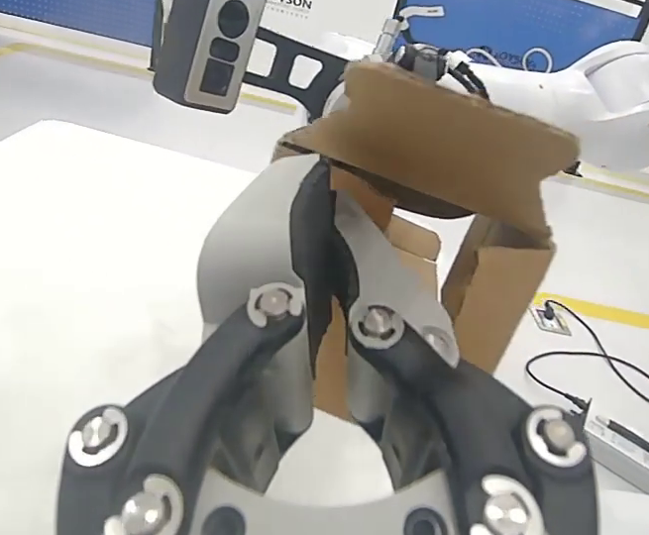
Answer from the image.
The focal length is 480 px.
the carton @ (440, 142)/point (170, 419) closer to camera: Point (170, 419).
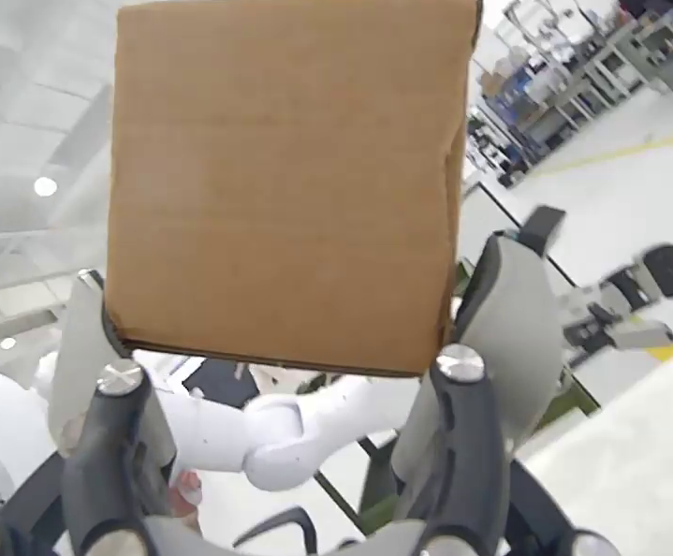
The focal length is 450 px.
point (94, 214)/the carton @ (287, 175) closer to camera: The carton @ (287, 175).
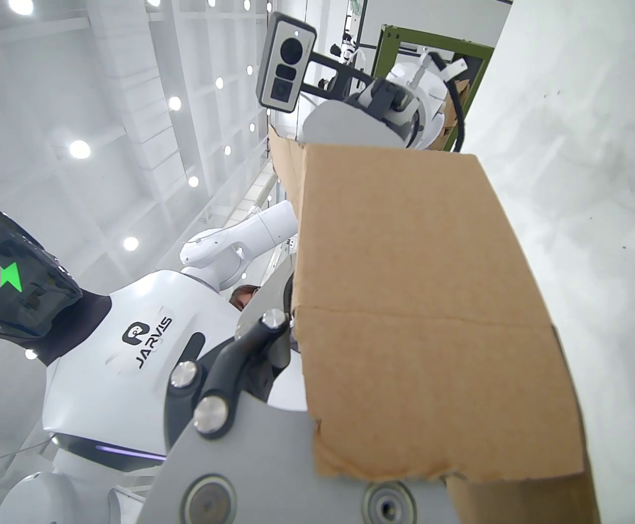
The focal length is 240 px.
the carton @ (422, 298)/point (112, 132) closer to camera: The carton @ (422, 298).
